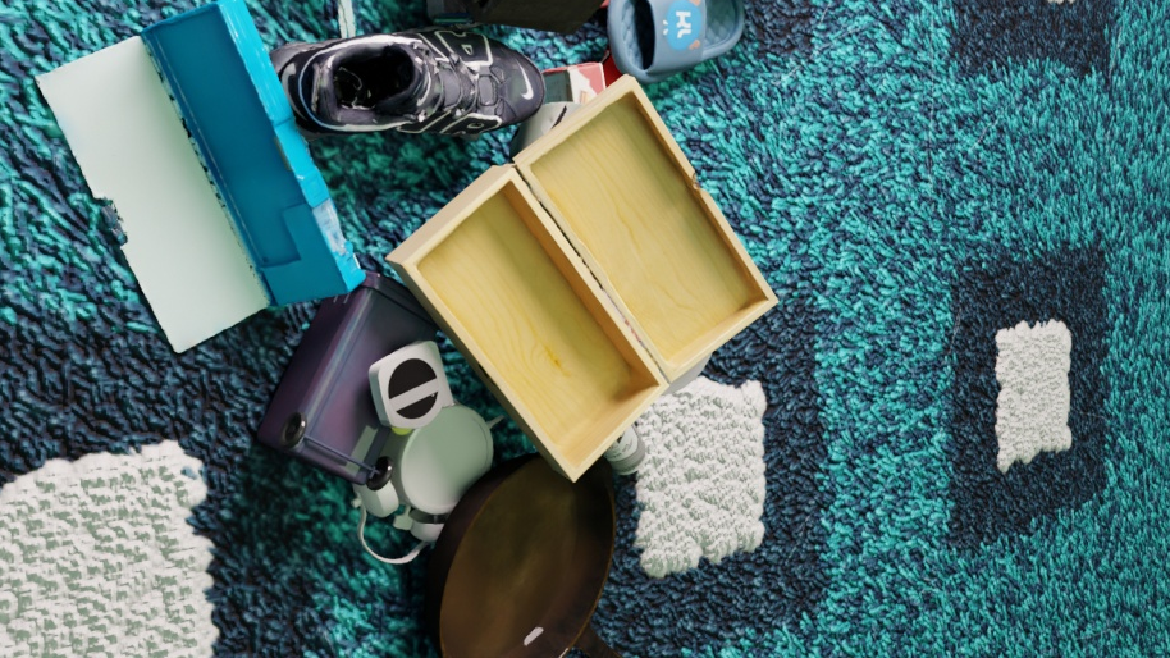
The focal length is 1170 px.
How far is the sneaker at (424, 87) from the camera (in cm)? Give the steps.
Edges: (279, 80), (543, 80)
True size across the line of sight ≈ 21.5 cm
Size in pixels = 543 - 279 = 264 px
Depth = focal length · true size / size in pixels = 1170 · 21.5 / 264 = 95.3 cm
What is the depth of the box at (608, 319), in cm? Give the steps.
Edges: (475, 370), (703, 188)
True size across the line of sight ≈ 24.8 cm
Size in pixels = √((703 - 475)² + (370 - 188)²) = 292 px
Depth = focal length · true size / size in pixels = 1170 · 24.8 / 292 = 99.4 cm
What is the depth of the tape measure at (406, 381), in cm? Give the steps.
Edges: (398, 349), (421, 427)
True size across the line of sight ≈ 6.6 cm
Size in pixels = √((421 - 398)² + (427 - 349)²) = 81 px
Depth = focal length · true size / size in pixels = 1170 · 6.6 / 81 = 95.3 cm
